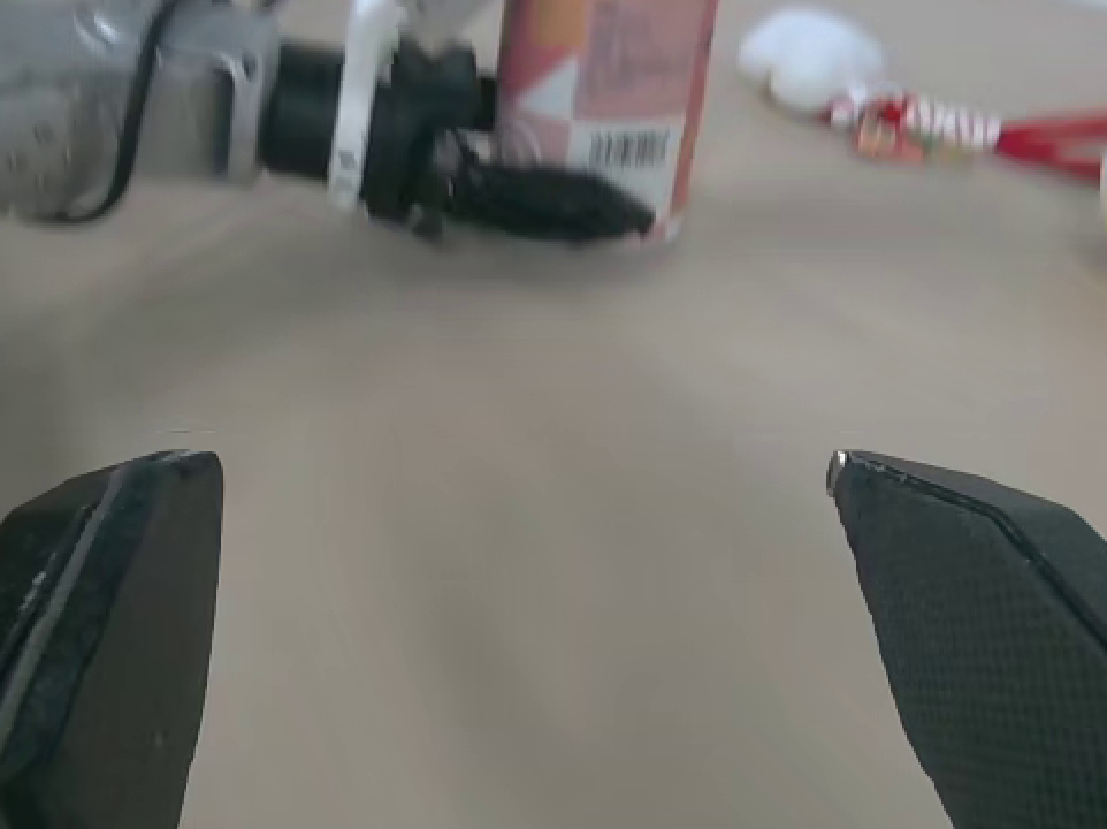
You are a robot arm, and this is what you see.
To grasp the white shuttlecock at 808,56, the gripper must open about 5.3 cm.
